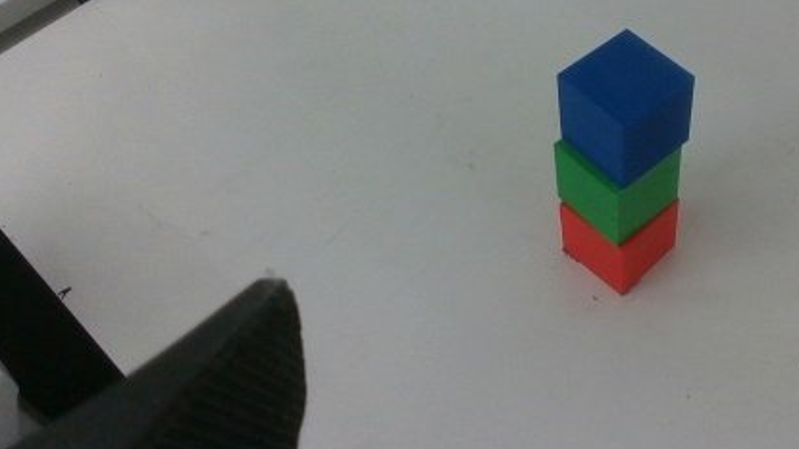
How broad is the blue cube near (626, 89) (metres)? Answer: 0.069
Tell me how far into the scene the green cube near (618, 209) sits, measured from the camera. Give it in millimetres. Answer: 465
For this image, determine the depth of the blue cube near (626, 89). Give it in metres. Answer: 0.434
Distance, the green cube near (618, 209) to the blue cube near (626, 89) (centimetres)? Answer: 7.0
